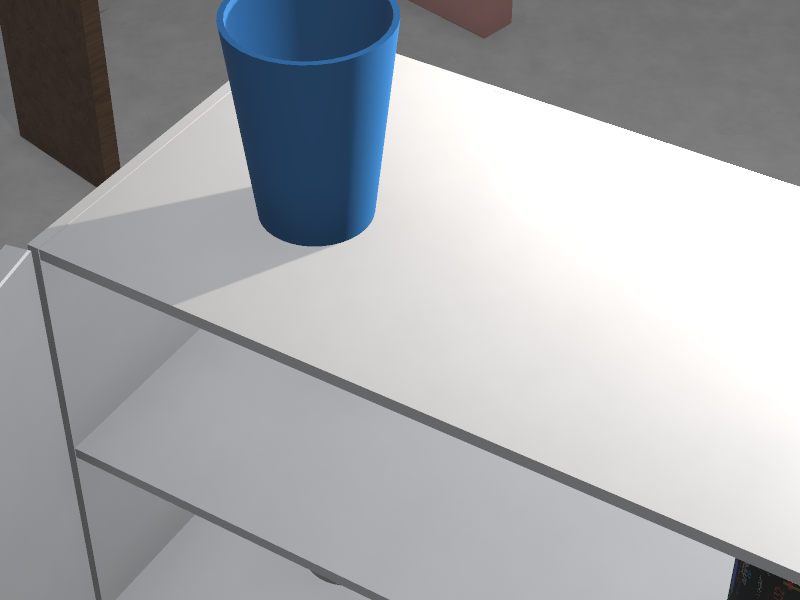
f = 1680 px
Can you tell how far the cup at (311, 109) is from the camera, in cm? Roughly is fine. Reply in plain English.
=> Roughly 72 cm.
What's the spatial distance between the cup at (311, 109) and the point at (319, 400), in cm? Roughly is fine. Reply in plain English.
=> 22 cm
Find the distance between the point at (256, 431) and the camera. (in cm) Roughly is fine. Reply in plain English.
=> It's roughly 88 cm from the lens.
